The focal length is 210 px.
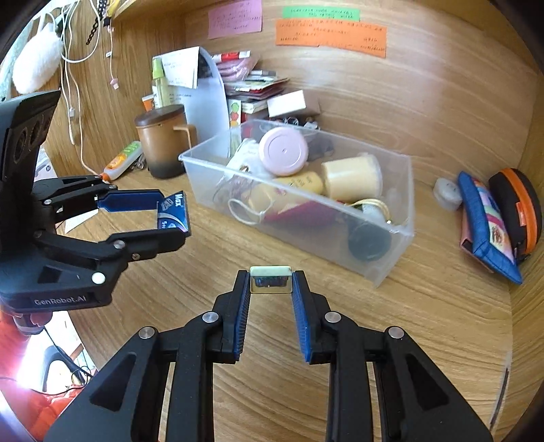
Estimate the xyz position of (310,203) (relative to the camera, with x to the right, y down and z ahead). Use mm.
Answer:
(34, -19, 167)

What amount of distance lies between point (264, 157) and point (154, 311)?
0.207 m

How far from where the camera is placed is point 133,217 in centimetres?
26.1

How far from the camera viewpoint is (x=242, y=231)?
0.240 meters

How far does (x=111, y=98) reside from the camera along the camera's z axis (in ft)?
0.930

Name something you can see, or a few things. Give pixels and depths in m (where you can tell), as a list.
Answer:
- black-orange case [517, 207]
- bin [391, 235]: 0.139 m
- blue pouch [486, 224]
- cream mahjong tile [271, 279]: 0.117 m

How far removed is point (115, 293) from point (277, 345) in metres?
0.177

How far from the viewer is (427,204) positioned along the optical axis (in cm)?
27.6

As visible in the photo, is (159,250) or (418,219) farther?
(418,219)

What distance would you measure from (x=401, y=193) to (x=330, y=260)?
0.130m

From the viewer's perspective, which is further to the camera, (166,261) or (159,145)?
(159,145)

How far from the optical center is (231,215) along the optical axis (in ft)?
0.825

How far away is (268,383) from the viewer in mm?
127

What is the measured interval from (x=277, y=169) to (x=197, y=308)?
0.177 m

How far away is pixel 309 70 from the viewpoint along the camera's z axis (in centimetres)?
30.7

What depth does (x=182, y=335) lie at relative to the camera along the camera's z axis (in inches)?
2.55

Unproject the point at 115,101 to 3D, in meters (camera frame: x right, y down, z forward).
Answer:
(-0.324, -0.264, 0.297)

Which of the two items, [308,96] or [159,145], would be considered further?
[308,96]
